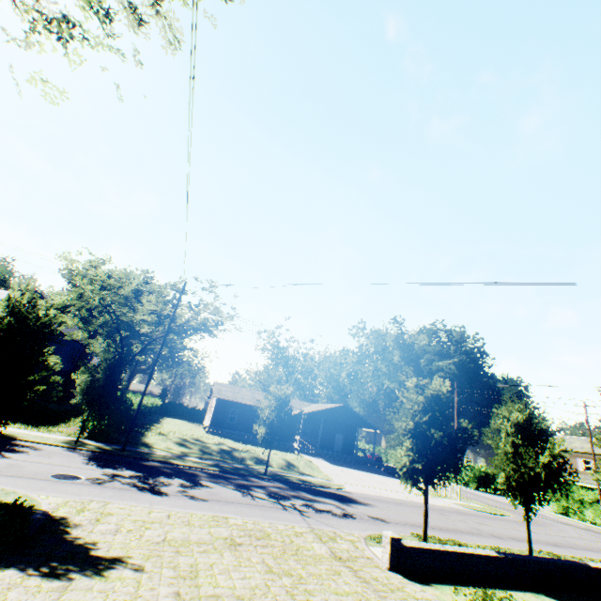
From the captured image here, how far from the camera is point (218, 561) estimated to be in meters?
7.64

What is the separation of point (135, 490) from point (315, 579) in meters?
8.42

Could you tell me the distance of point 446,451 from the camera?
1345 cm

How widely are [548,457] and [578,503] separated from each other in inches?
1153

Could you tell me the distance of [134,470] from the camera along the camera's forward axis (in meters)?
15.4

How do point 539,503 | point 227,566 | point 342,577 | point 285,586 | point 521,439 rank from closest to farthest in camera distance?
point 285,586, point 227,566, point 342,577, point 539,503, point 521,439

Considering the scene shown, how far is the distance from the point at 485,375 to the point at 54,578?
271 ft

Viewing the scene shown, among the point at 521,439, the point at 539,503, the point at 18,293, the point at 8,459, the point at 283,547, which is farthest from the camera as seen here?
the point at 521,439

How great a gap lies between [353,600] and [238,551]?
3.56 m

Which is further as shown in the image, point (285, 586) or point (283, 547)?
point (283, 547)

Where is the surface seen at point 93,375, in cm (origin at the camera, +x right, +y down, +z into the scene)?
(-1278, 461, 1855)

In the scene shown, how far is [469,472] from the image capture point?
44.9 m

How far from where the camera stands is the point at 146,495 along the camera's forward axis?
1181 centimetres

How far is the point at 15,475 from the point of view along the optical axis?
36.3 feet

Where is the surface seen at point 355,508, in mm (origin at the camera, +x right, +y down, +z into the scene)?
(3102, 11746, 16969)

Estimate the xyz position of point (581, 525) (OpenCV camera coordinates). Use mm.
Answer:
(27332, 21857, 29203)

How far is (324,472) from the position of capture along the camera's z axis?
27.9 metres

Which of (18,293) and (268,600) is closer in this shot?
(268,600)

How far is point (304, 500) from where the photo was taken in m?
16.2

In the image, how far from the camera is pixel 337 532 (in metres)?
12.0

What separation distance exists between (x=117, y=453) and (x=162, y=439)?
302 inches

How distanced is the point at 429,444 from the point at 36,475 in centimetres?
1594

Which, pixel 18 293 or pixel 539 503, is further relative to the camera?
pixel 539 503
